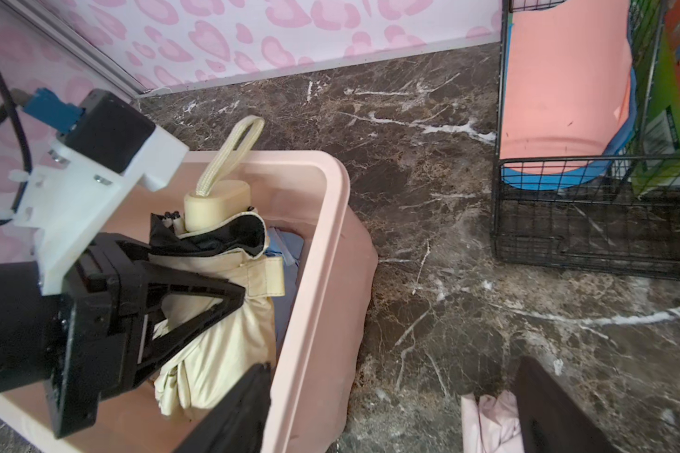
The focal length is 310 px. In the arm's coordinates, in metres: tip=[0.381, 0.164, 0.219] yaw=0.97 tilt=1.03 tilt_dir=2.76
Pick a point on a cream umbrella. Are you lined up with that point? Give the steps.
Cream umbrella: pixel (240, 344)
Going straight down, the gripper lands at: (466, 394)
Gap right in the picture ≈ -0.147 m
Gap up in the picture ≈ 0.028 m
Picture right, in the arm's axes = (cos(yaw), sin(yaw)) = (cos(0.97), sin(0.97)) = (0.565, 0.825)
Picture up, in the arm's axes = (-sin(yaw), cos(yaw)) = (-0.825, 0.565)
Move = gap right × picture right + gap up × picture up = -0.147 × (0.565, 0.825) + 0.028 × (-0.825, 0.565) = (-0.106, -0.105) m
New position = tip + move = (0.381, 0.164) + (-0.106, -0.105) = (0.275, 0.059) m
Distance to move = √((-0.106)² + (-0.105)²) = 0.149 m
Lined up (within 0.02 m)? 0.149 ≥ 0.02, so no
